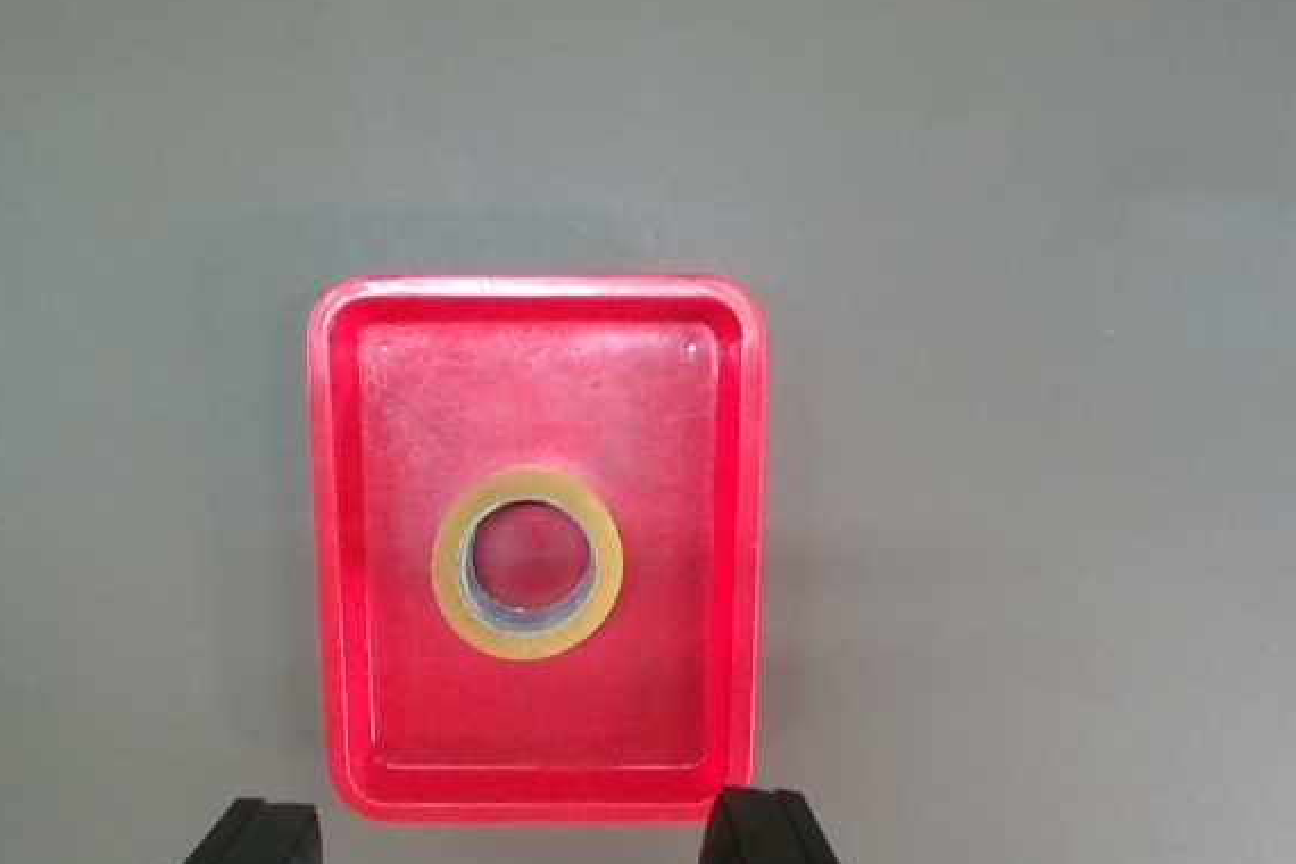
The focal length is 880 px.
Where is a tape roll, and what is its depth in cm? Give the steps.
Location: (505, 630)
Endpoints: (527, 467), (527, 658)
Size in the image = 658 - 467 = 191 px
Actual size ≈ 11.1 cm
Distance = focal length * actual size / size in the image = 880 * 11.1 / 191 = 51.1 cm
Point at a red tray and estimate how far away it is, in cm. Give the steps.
Location: (535, 449)
Endpoints: (536, 278), (536, 819)
Size in the image = 819 - 278 = 541 px
Actual size ≈ 32.9 cm
Distance = focal length * actual size / size in the image = 880 * 32.9 / 541 = 53.5 cm
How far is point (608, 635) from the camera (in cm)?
56.2
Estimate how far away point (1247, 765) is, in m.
0.57
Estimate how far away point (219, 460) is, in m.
0.55
